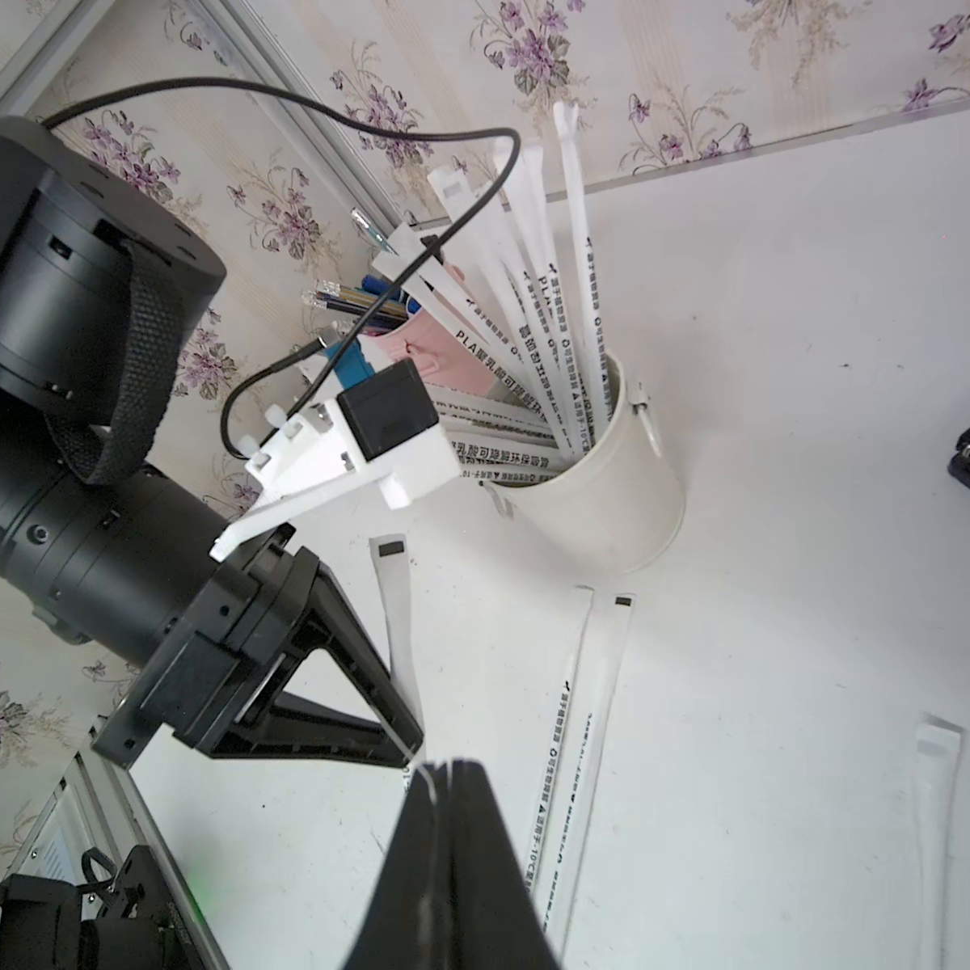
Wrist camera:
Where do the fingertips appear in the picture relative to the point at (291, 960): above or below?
above
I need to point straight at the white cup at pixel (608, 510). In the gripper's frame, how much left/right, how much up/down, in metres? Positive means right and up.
0.091, -0.059
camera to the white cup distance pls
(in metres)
0.300
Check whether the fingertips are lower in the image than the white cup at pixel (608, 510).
yes
